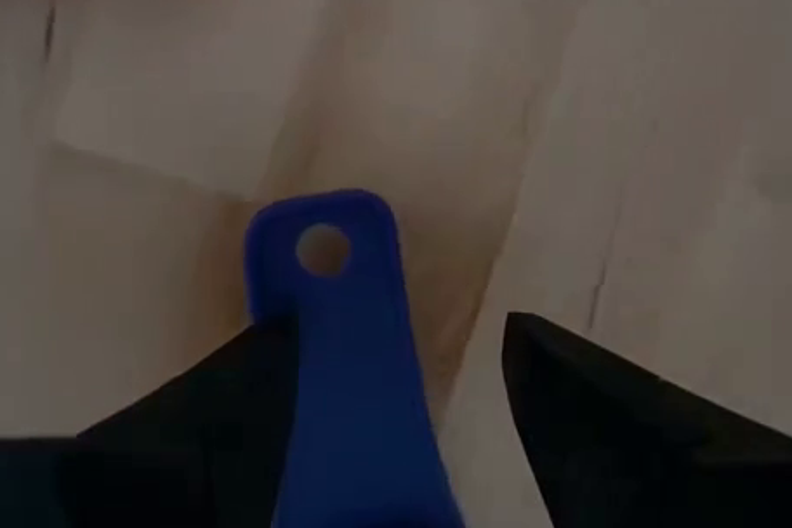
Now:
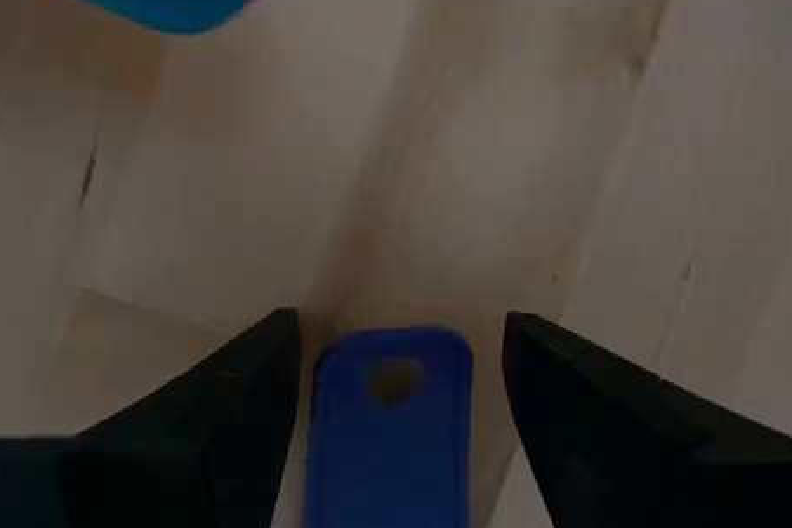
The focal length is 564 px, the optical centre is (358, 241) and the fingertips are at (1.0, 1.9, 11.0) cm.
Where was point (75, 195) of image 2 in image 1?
[38, 53]
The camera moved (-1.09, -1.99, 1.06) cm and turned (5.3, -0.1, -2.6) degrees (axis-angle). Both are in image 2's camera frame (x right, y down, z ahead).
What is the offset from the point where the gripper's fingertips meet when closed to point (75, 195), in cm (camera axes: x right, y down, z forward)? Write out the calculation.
Same point in image 1: (38, 53)
Lens distortion: small
Without the rotation = (38, 53) rotated by (-5.3, 0.1, 2.6) degrees = (55, 96)
Disparity in y = 96 - 195 = -99 px
Pixels from centre = 96 - 241 = -145 px
Depth = (focal length * move down - pixels from centre * move ahead) / disparity = (564 * (-1.99) - (-145) * 1.06) / (-99) = (-1122.36 - (-153.7)) / (-99) = -968.66 / (-99) = 9.8 cm
Right of the camera = (x - centre x) * depth / focal length = (75 - 358) * 9.8 / 564 = -4.9 cm
Down from the camera = (y - centre y) * depth / focal length = (195 - 241) * 9.8 / 564 = -0.8 cm
From the fingertips = (right, down, depth) - fingertips = (-4.9, -0.8, 9.8) - (1.0, 1.9, 11.0) = (-5.9, -2.7, -1.2) cm
Between the fingers? no
